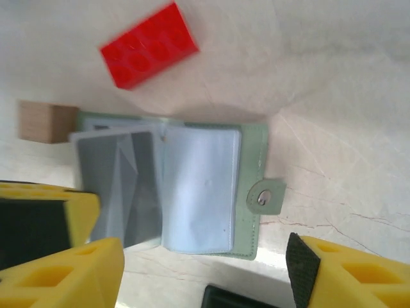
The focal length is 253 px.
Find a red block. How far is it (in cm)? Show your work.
Location: (148, 45)
Opposite edges: (108, 70), (186, 26)
Size in the image = sqrt((186 - 108)^2 + (70 - 26)^2) = 90 px
True size: about 6.3 cm
Depth = focal length * true size / size in the image = 253 * 6.3 / 90 = 17.7 cm
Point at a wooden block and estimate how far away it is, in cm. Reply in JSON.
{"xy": [45, 122], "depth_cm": 18.4}
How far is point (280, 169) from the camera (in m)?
0.18
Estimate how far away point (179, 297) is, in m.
0.21
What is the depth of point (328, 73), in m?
0.17
